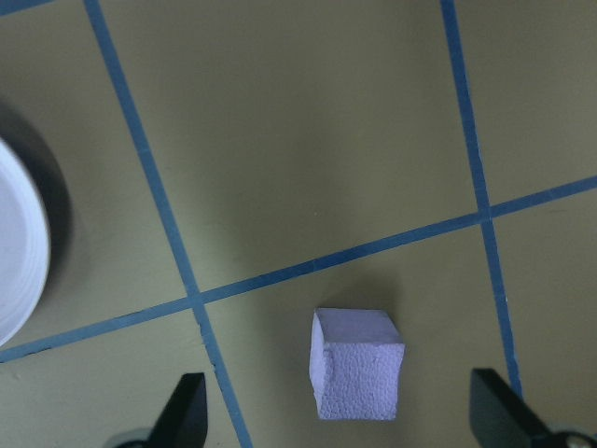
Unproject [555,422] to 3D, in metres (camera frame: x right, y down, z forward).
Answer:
(0.229, 0.183, 0.390)

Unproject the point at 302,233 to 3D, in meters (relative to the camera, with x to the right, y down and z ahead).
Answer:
(-0.001, 0.010, 0.339)

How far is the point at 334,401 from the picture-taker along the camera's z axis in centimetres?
29.8

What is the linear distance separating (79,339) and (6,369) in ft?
0.216

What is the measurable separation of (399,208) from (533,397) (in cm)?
21.5

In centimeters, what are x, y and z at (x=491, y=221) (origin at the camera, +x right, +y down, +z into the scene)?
(15.1, 0.0, 34.7)

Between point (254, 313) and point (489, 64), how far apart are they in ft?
0.865

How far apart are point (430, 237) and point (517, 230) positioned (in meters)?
0.072

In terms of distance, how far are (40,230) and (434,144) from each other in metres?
0.298

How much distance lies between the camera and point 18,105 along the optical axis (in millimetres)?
306

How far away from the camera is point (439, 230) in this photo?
34.6 centimetres

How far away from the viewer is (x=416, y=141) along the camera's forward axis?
33.0 centimetres

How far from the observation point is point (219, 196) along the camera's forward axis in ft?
1.078

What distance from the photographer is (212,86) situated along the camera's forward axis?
1.025ft

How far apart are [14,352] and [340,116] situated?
31.8cm

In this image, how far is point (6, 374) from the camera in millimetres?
345

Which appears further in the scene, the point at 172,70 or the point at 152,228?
the point at 152,228

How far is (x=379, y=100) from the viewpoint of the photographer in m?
0.322

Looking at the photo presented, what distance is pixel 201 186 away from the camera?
0.326 m

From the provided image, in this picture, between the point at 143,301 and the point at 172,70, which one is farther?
the point at 143,301

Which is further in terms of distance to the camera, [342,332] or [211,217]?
[211,217]
